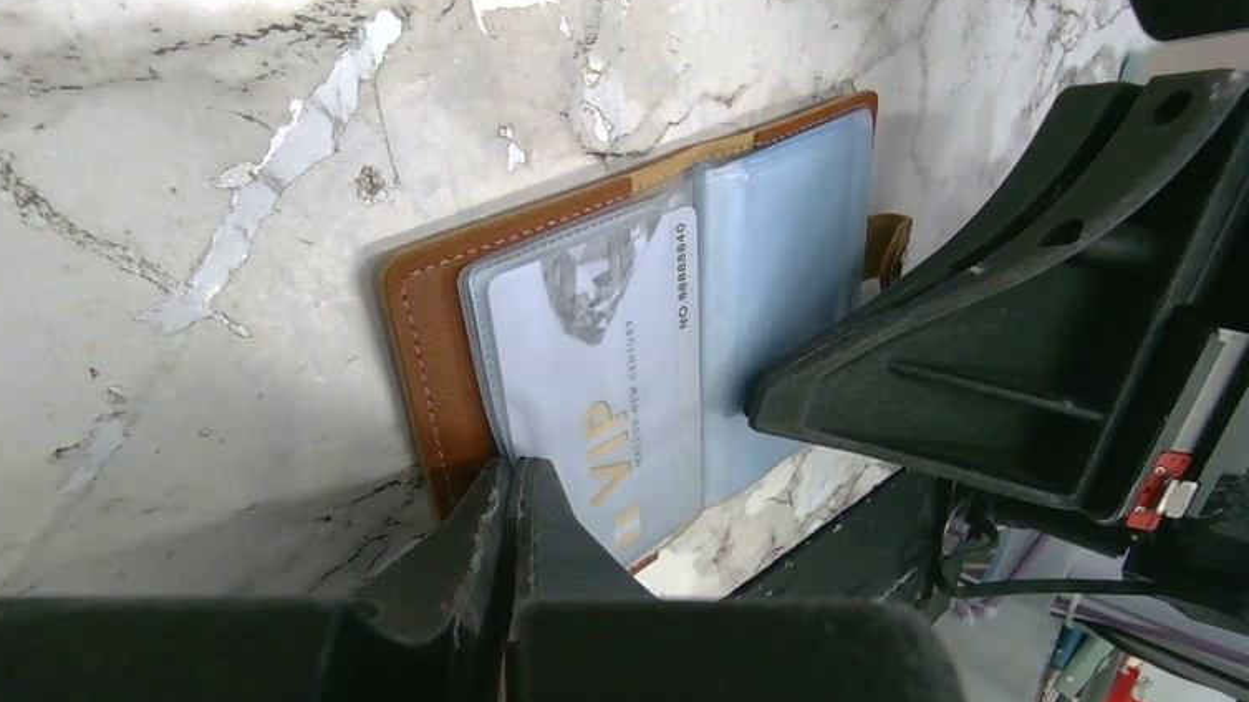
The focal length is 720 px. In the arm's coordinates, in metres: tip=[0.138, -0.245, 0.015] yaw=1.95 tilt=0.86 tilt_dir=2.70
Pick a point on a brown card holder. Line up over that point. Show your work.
Brown card holder: pixel (456, 447)
Where the gripper would land: (497, 461)
Offset right in the image ≈ -0.013 m
Offset up in the image ≈ 0.008 m
Image right, in the arm's axes = (cos(yaw), sin(yaw)) = (cos(1.95), sin(1.95)) = (-0.370, 0.929)
Image up, in the arm's axes = (-sin(yaw), cos(yaw)) = (-0.929, -0.370)
Move = offset right × image right + offset up × image up = -0.013 × (-0.370, 0.929) + 0.008 × (-0.929, -0.370) = (-0.003, -0.015) m
Goal = tip + move = (0.138, -0.245) + (-0.003, -0.015) = (0.135, -0.260) m
Length of the move = √((-0.003)² + (-0.015)²) = 0.015 m
Lined up before moving (within 0.02 m)? 0.015 < 0.02, so yes
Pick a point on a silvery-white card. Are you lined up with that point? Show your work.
Silvery-white card: pixel (592, 307)
Where the gripper would land: (497, 461)
Offset right in the image ≈ 0.017 m
Offset up in the image ≈ 0.033 m
Image right, in the arm's axes = (cos(yaw), sin(yaw)) = (cos(1.95), sin(1.95)) = (-0.370, 0.929)
Image up, in the arm's axes = (-sin(yaw), cos(yaw)) = (-0.929, -0.370)
Move = offset right × image right + offset up × image up = 0.017 × (-0.370, 0.929) + 0.033 × (-0.929, -0.370) = (-0.037, 0.004) m
Goal = tip + move = (0.138, -0.245) + (-0.037, 0.004) = (0.101, -0.241) m
Length of the move = √((-0.037)² + 0.004²) = 0.037 m
Lined up (within 0.02 m)? 0.037 ≥ 0.02, so no
